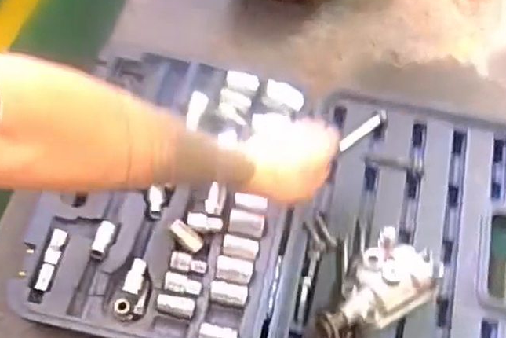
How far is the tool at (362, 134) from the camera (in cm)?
76.9
